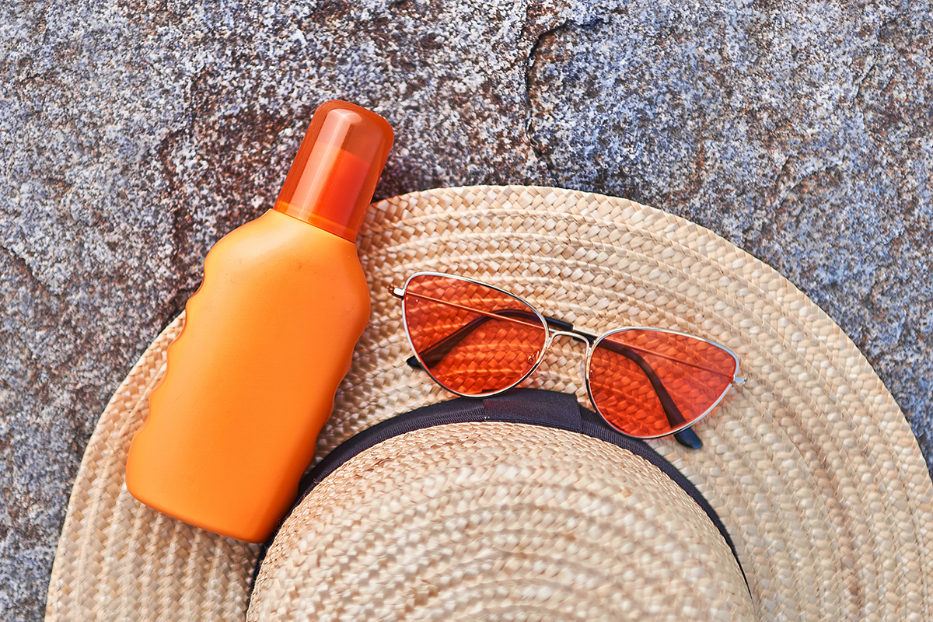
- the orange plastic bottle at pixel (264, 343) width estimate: 6.2 cm
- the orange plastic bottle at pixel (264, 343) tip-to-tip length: 16.5 cm
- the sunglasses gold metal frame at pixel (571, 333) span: 14.0 cm
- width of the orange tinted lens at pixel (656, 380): 5.7 cm
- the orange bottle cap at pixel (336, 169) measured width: 3.2 cm
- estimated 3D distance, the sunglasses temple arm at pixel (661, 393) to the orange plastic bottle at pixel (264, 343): 15.6 cm
